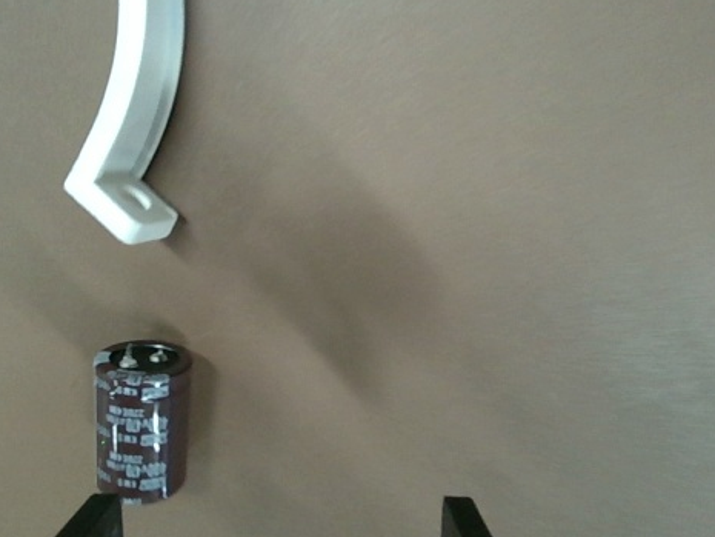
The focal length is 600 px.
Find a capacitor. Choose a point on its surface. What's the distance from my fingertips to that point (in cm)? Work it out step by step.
Where the fingertips would meet: pixel (281, 533), depth ≈ 16.4 cm
Capacitor: pixel (142, 423), depth ≈ 18.6 cm
Forward = object depth - fingertip depth = 18.6 - 16.4 = 2.2 cm
Right of the fingertips ≈ -4.5 cm
Down from the fingertips ≈ -2.6 cm
Distance = √(forward² + right² + down²) = √(2.2² + (-4.5)² + (-2.6)²) = 5.6 cm
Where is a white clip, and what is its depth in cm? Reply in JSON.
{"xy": [145, 71], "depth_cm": 15.8}
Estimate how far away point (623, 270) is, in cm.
17.4
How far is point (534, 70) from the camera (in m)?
0.161
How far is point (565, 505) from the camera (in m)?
0.200
